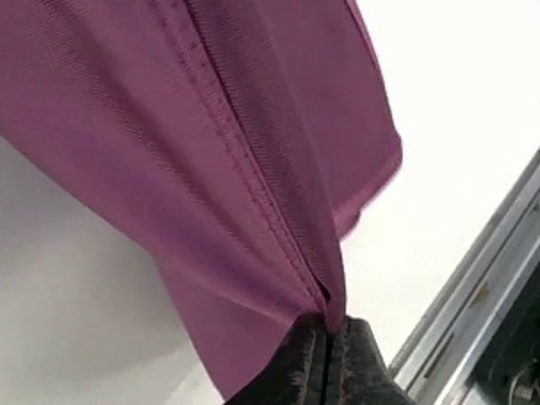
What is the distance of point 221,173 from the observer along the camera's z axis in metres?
0.156

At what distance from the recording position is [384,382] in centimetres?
9.9

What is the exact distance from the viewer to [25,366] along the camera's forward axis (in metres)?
0.223

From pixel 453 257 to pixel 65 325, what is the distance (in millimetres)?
190

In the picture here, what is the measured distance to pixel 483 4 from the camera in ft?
1.121

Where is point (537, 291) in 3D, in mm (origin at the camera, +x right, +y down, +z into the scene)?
(146, 48, 365)

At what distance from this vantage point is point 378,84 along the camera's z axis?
0.980 ft

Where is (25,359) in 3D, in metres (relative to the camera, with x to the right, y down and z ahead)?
(-0.075, 0.049, 0.223)

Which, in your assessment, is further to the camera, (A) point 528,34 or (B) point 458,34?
(A) point 528,34

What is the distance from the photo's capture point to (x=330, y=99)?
0.285 metres

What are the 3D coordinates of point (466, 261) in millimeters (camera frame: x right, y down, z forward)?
(99, 30, 343)

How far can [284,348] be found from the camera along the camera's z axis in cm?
11.9

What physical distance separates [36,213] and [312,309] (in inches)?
4.38

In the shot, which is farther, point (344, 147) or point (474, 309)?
point (474, 309)

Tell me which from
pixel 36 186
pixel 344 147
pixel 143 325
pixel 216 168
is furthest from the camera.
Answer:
pixel 344 147

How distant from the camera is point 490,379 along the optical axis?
347 millimetres

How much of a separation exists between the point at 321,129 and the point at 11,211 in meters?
0.121

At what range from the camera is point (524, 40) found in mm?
362

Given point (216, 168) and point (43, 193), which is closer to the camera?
point (216, 168)

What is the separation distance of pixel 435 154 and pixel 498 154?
1.92 inches

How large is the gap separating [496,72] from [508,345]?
0.142m

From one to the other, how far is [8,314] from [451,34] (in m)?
0.228

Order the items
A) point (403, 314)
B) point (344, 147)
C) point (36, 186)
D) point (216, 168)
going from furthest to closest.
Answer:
1. point (403, 314)
2. point (344, 147)
3. point (36, 186)
4. point (216, 168)
